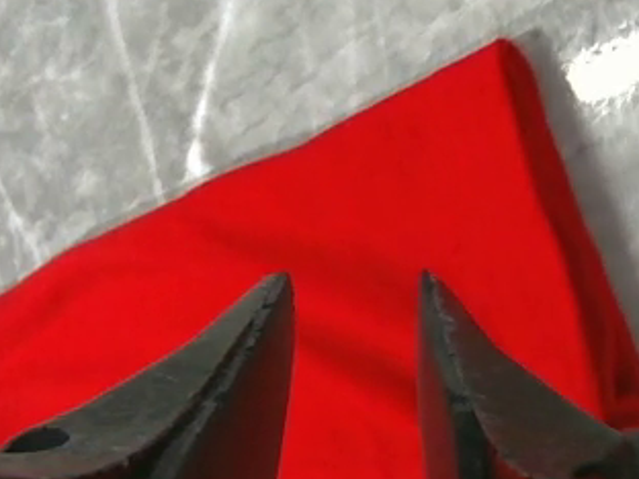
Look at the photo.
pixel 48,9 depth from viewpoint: 33 centimeters.
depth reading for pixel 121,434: 8 centimeters.
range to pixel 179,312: 31 centimeters.
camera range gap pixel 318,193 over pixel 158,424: 16 centimeters.
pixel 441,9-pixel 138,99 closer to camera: Pixel 441,9.
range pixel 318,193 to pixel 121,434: 17 centimeters.
